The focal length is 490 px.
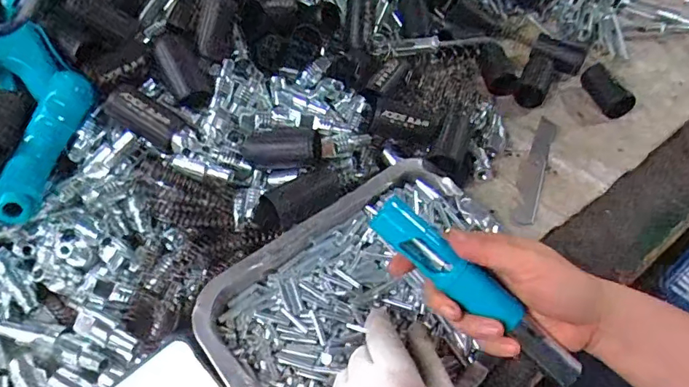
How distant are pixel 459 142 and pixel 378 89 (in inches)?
3.93

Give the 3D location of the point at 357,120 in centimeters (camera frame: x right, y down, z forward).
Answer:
(1.3, -7.3, 49.2)

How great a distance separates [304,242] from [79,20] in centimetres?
29.6

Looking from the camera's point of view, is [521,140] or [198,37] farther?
[521,140]

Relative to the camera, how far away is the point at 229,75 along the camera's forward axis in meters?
0.489

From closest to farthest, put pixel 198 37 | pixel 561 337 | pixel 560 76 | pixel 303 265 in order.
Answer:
pixel 561 337 < pixel 303 265 < pixel 198 37 < pixel 560 76

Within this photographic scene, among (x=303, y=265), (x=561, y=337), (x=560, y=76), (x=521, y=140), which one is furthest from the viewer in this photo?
(x=560, y=76)

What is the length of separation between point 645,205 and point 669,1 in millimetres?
380

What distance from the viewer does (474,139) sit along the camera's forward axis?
0.512 m

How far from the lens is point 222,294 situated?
1.255 feet

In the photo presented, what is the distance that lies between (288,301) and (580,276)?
213mm

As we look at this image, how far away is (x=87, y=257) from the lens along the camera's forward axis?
1.341 feet

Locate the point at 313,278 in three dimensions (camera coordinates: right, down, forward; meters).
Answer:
(-0.025, 0.068, 0.397)

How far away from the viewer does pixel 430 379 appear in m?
0.325

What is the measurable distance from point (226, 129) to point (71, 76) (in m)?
0.140

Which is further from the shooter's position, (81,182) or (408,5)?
(408,5)

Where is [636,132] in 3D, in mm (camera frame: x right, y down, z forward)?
(322, -68, 544)

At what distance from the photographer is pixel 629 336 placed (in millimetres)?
349

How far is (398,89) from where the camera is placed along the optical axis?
1.704ft

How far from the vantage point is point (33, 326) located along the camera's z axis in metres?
0.382

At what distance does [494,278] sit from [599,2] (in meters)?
0.517

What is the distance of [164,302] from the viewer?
15.63 inches

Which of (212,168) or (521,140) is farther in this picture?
(521,140)
